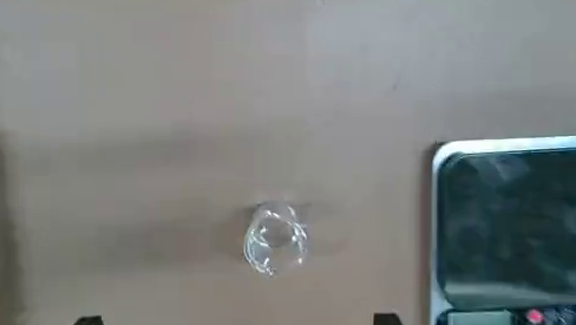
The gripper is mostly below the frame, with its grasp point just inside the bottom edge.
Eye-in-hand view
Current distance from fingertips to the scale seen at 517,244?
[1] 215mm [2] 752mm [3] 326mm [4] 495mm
3
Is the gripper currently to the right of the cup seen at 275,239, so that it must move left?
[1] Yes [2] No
2
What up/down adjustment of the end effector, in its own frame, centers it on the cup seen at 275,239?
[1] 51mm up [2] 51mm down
2
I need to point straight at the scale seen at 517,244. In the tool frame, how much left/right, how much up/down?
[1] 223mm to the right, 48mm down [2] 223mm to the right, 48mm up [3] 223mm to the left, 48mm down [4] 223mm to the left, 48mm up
1
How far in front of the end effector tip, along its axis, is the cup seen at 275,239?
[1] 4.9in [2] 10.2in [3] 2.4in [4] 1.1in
2
